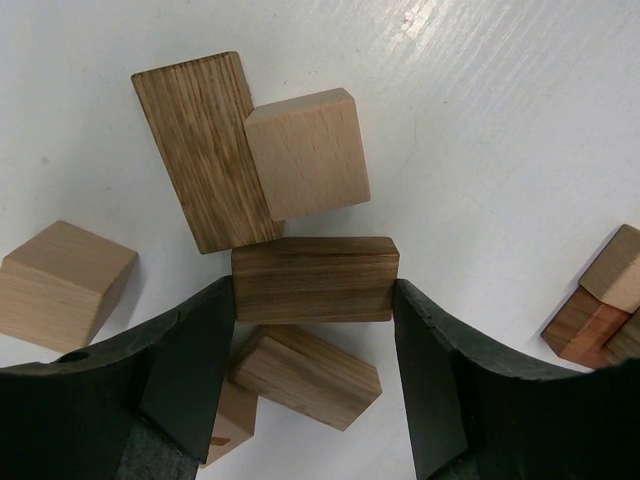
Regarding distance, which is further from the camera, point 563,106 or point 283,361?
point 283,361

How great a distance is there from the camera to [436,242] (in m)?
0.15

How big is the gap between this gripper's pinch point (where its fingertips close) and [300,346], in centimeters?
2.9

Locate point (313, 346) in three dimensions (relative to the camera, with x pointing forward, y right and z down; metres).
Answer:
(0.165, -0.006, 0.046)

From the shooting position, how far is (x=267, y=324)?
15.8 cm

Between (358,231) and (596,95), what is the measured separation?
0.10 m

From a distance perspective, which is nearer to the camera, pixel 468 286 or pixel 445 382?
pixel 445 382

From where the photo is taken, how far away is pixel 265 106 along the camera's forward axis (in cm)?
12.5

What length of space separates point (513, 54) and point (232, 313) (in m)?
0.13

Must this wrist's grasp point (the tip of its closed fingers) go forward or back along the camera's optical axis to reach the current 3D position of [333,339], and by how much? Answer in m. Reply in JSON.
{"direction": "forward", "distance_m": 0.023}

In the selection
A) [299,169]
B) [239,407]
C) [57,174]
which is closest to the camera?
[299,169]

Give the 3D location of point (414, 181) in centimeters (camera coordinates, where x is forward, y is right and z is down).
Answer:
(14.3, 3.1, -2.1)

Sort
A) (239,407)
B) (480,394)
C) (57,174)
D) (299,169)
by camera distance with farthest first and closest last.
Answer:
(239,407) → (57,174) → (299,169) → (480,394)

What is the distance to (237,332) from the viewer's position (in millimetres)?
167

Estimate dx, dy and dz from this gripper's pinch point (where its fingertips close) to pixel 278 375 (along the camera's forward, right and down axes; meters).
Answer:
(0.011, -0.015, 0.038)

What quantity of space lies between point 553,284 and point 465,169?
69 millimetres

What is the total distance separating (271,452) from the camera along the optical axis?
0.20 metres

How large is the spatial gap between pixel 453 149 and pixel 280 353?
0.10 m

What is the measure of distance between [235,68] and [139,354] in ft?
0.26

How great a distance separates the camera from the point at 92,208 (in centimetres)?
14.1

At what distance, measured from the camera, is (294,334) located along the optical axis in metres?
0.16

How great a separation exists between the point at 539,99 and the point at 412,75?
0.149 feet

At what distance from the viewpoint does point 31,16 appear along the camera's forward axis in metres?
0.11

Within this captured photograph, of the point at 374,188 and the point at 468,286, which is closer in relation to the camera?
the point at 374,188

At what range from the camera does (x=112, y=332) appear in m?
0.16

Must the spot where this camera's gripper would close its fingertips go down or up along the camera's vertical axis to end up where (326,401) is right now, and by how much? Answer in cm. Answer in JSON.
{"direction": "down", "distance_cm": 5.2}

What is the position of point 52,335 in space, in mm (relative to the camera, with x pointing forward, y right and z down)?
(127, -90, 32)
